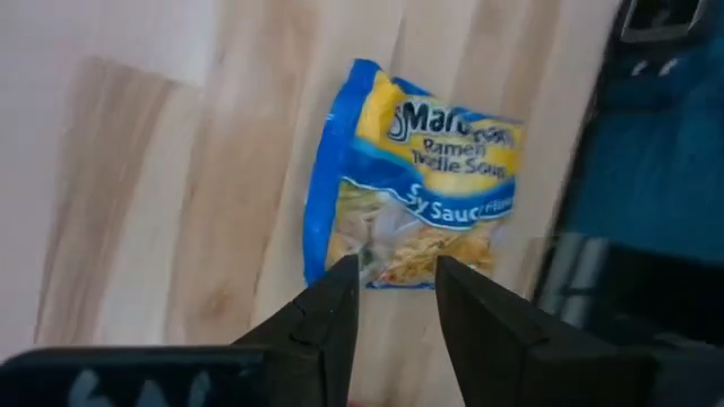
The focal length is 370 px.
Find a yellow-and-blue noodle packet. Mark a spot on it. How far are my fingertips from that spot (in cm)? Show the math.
Where the fingertips would meet: at (399, 271), depth ≈ 11.0 cm
Yellow-and-blue noodle packet: at (413, 184), depth ≈ 18.6 cm
Ahead = object depth − fingertip depth = 18.6 − 11.0 = 7.6 cm
Right of the fingertips ≈ 1.4 cm
Down from the fingertips ≈ -3.0 cm
Distance = √(ahead² + right² + down²) = √(7.6² + 1.4² + (-3.0)²) = 8.3 cm
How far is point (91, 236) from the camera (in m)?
0.15
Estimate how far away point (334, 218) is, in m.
0.17
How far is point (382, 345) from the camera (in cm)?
25.1
